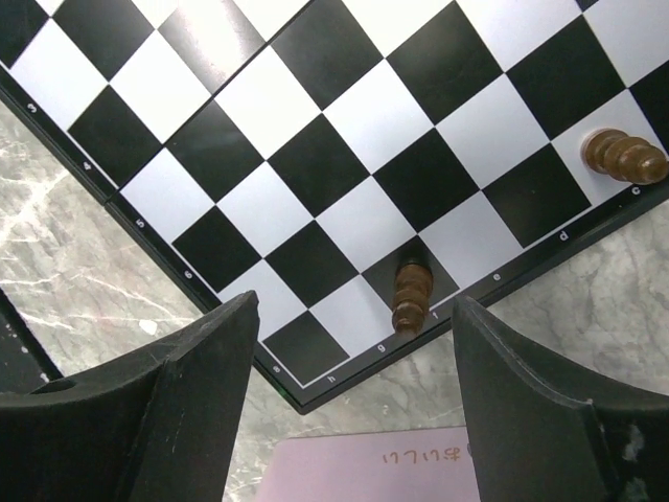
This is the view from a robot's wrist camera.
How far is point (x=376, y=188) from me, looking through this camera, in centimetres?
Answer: 19 centimetres
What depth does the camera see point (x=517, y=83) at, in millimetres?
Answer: 162 millimetres
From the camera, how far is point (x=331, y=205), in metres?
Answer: 0.19 metres
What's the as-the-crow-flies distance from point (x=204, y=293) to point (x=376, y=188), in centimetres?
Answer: 10 centimetres
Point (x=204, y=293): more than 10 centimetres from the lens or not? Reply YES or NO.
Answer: YES
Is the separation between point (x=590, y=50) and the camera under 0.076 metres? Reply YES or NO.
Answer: NO
